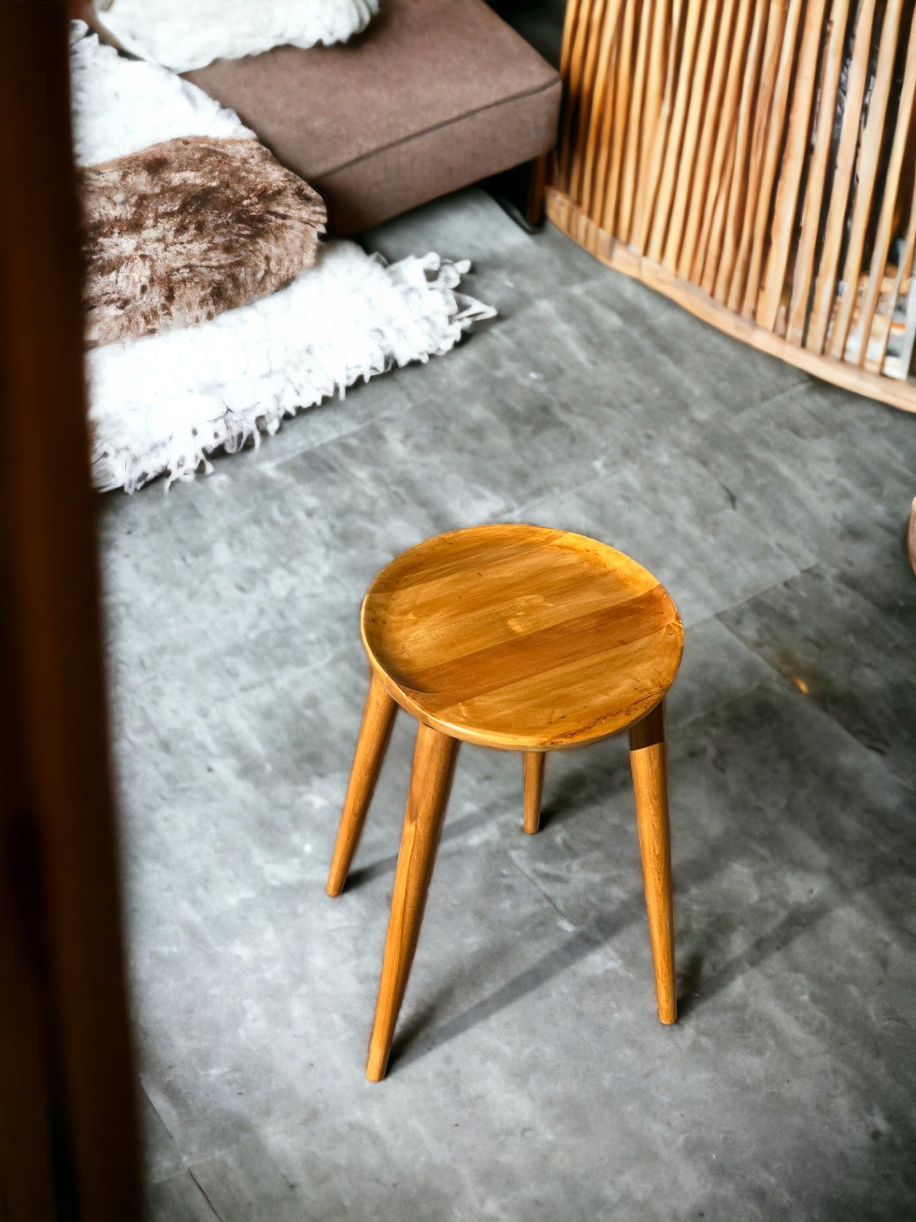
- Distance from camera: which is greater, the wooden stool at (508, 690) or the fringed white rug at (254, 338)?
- the fringed white rug
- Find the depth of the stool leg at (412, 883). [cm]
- ~197.2 cm
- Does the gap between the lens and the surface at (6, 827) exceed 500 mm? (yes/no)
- yes
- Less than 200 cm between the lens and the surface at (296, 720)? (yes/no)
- no
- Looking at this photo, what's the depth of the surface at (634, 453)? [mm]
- ~2917 mm
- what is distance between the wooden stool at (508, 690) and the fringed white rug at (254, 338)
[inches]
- ~45.9 in
